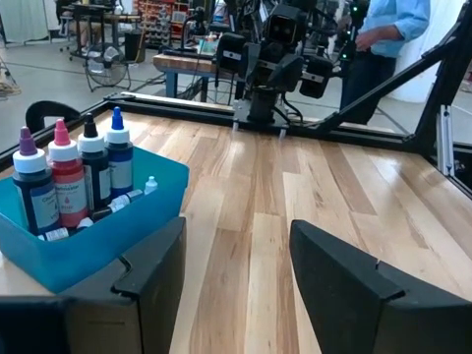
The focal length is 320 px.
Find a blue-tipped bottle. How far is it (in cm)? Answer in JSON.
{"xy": [118, 136], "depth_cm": 37.8}
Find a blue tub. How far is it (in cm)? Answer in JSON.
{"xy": [59, 262], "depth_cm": 25.2}
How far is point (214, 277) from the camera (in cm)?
32.2
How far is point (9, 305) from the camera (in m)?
0.035
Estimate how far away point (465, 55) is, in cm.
65.2
